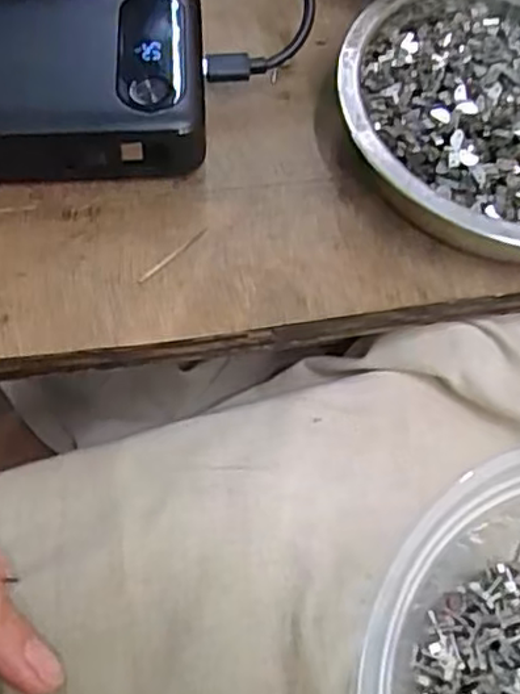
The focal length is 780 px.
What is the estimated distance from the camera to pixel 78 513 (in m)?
0.24

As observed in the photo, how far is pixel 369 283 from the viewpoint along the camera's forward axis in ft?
0.81

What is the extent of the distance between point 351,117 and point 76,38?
9.8 cm

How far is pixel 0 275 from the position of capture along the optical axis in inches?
9.59

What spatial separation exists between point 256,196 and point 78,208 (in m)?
0.06

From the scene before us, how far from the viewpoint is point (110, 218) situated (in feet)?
0.83

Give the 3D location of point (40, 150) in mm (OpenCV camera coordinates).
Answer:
(-71, -63, 244)

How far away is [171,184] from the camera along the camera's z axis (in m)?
0.26

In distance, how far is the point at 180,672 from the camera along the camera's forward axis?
0.22 m

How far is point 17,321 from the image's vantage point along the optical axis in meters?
0.24

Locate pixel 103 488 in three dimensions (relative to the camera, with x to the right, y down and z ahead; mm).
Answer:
(-50, 44, 247)

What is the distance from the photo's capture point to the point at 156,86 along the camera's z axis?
0.25m

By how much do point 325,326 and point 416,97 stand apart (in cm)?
8.0

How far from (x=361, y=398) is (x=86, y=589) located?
0.11m

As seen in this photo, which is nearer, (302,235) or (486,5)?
(302,235)

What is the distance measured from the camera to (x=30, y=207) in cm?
25.5

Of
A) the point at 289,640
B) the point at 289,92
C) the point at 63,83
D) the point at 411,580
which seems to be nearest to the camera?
the point at 411,580

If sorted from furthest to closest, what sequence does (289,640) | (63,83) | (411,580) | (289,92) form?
(289,92), (63,83), (289,640), (411,580)

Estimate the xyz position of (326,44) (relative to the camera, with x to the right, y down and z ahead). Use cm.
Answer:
(2.6, -11.7, 29.4)

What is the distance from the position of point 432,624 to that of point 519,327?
103 mm

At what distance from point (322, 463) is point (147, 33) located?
0.506 ft

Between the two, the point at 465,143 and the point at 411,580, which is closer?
the point at 411,580
